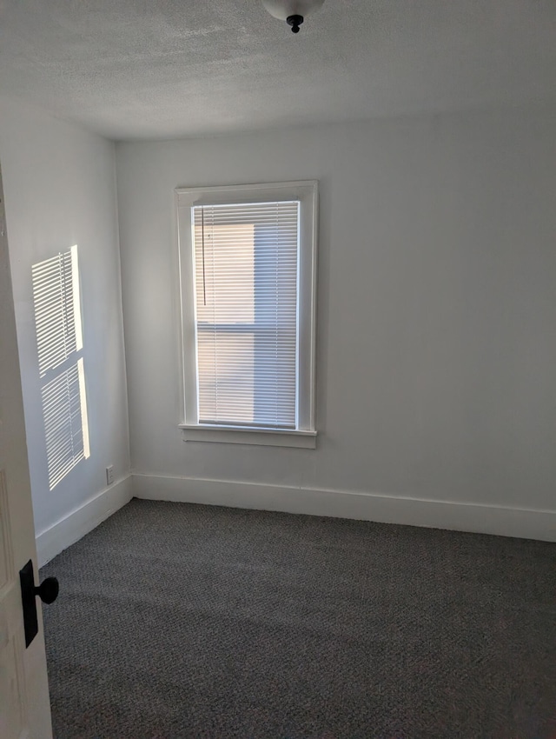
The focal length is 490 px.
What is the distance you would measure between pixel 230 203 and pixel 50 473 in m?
2.01

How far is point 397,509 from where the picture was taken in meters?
3.27

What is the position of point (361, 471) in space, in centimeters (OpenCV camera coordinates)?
(57, 69, 330)

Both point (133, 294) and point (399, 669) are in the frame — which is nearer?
point (399, 669)

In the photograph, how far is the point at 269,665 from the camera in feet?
6.69

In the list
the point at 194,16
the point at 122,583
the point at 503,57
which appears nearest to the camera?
the point at 194,16

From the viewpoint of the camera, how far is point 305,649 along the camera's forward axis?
2129mm

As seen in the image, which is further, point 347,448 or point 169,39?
point 347,448

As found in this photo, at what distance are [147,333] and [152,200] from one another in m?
0.92

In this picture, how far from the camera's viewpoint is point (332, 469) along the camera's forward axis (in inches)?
132

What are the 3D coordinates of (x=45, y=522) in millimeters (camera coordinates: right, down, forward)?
(-1344, 887, 2818)

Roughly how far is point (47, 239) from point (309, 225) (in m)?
1.57

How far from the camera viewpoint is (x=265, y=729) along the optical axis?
5.72ft

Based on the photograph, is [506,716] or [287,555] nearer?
[506,716]

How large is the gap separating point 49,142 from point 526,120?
2.70 m

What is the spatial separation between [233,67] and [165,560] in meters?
2.59

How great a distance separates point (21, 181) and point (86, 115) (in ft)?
1.89

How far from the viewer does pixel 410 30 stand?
1.87 meters

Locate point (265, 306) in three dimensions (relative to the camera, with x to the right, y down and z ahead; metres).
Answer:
(-0.08, -0.42, 3.28)

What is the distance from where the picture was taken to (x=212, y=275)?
3.33 metres

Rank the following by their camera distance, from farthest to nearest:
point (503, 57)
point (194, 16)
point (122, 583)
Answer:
point (122, 583)
point (503, 57)
point (194, 16)

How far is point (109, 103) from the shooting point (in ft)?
8.58

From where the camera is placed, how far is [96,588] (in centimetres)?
258
